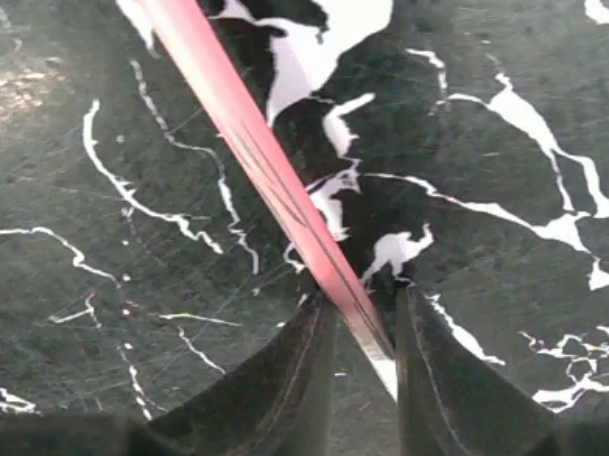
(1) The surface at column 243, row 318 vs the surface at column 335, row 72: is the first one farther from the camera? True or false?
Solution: true
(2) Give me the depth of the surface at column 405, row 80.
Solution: 11.0 centimeters
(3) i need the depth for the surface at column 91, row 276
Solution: 14.5 centimeters
